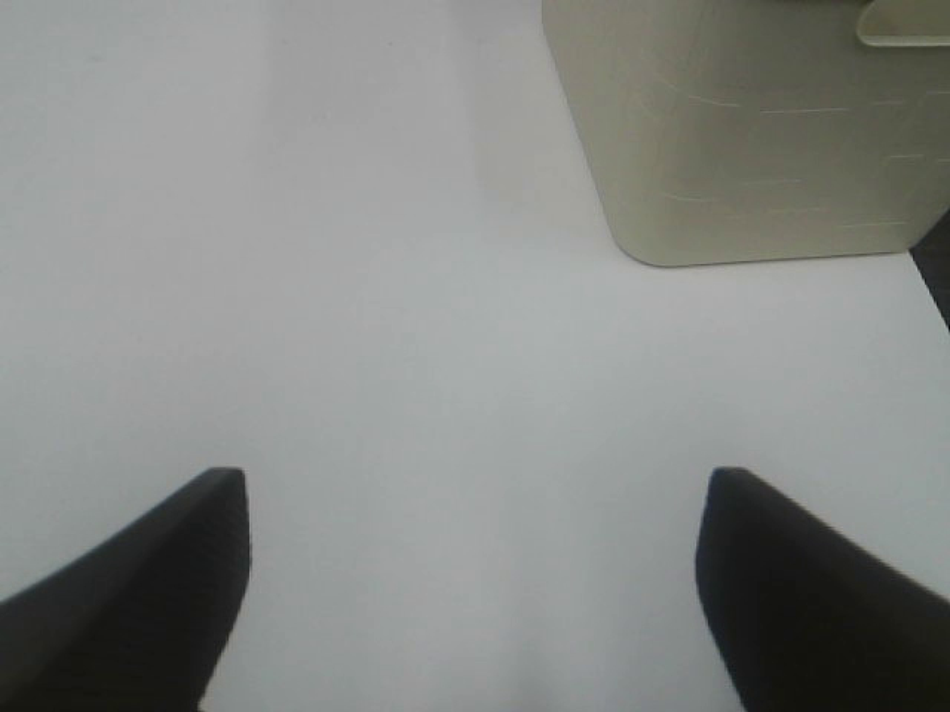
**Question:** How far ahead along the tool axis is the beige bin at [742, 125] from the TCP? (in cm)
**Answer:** 26.9cm

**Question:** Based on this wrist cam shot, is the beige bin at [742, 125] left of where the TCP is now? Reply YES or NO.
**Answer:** NO

